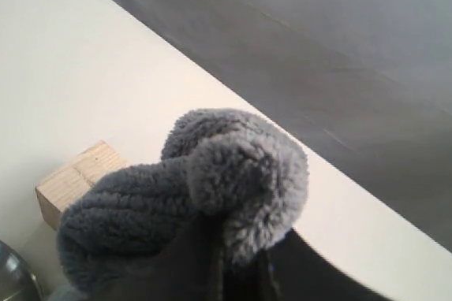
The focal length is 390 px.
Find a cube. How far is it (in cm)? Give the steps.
Location: (80, 180)
Opposite edges: (41, 212), (111, 147)
Size in the image = √((111 - 41)² + (212 - 147)²) = 96 px
Physical size ≈ 9.7 cm
Distance = focal length × physical size / size in the image = 390 × 9.7 / 96 = 39.4 cm
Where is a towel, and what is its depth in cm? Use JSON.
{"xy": [219, 184], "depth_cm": 9.6}
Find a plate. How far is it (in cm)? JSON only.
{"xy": [5, 287], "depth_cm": 38.3}
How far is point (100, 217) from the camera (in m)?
0.119
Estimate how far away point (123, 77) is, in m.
0.593
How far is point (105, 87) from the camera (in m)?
0.571
